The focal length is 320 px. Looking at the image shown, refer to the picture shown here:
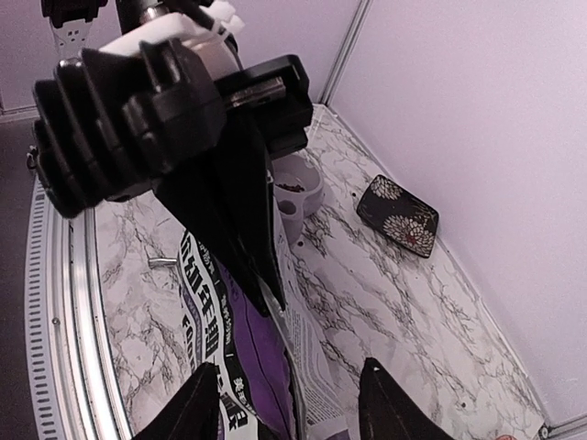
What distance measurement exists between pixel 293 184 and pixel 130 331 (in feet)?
1.395

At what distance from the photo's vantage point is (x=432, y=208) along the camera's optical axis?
74.1 centimetres

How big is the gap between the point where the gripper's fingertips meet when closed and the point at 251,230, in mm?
59

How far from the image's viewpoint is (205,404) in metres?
0.071

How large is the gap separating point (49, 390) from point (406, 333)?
56.5 cm

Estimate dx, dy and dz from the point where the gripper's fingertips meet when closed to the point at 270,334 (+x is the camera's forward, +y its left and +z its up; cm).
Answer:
(5.1, 0.9, -0.4)

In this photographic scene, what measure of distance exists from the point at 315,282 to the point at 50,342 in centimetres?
43.0

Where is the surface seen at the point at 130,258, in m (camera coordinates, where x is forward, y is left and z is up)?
(0.456, 0.245, -0.063)

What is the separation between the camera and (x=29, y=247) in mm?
403

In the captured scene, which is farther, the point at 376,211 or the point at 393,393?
the point at 376,211

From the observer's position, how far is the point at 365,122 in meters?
0.917

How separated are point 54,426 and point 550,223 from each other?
2.904 ft

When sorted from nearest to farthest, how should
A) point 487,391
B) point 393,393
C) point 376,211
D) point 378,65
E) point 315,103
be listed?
1. point 393,393
2. point 487,391
3. point 376,211
4. point 378,65
5. point 315,103

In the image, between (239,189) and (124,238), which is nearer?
(239,189)

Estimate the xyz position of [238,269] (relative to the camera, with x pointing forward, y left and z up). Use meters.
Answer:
(0.131, 0.020, -0.021)

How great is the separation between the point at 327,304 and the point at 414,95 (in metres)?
0.588

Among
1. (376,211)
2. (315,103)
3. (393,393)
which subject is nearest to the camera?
(393,393)

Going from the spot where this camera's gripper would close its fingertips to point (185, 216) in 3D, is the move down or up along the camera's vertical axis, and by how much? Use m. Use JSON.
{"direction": "up", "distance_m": 0.052}

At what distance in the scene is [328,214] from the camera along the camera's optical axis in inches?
25.82

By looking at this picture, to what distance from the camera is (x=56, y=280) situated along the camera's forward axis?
1.273 ft

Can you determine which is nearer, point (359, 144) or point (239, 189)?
point (239, 189)

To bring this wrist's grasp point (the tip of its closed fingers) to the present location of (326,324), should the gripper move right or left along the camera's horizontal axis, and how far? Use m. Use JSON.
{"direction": "right", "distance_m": 0.064}

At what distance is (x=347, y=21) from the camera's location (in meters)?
0.858

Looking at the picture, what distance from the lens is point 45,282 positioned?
1.240 feet

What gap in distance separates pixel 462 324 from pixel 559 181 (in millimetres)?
352

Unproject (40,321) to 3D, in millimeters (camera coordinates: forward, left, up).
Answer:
(340, 349, -147)

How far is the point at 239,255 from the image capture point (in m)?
0.130
